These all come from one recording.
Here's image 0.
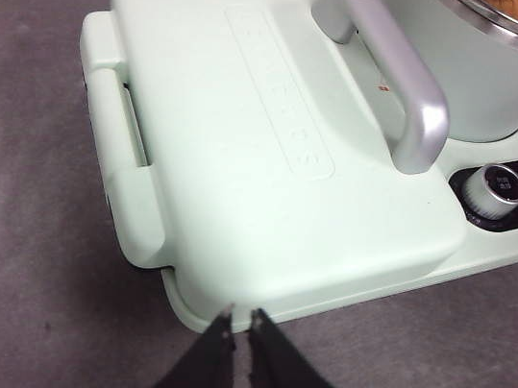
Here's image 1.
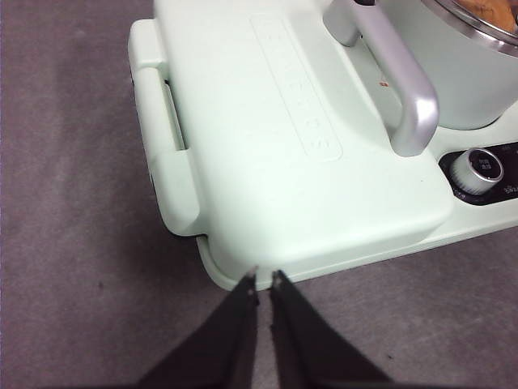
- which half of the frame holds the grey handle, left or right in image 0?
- Right.
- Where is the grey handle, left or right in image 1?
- Right.
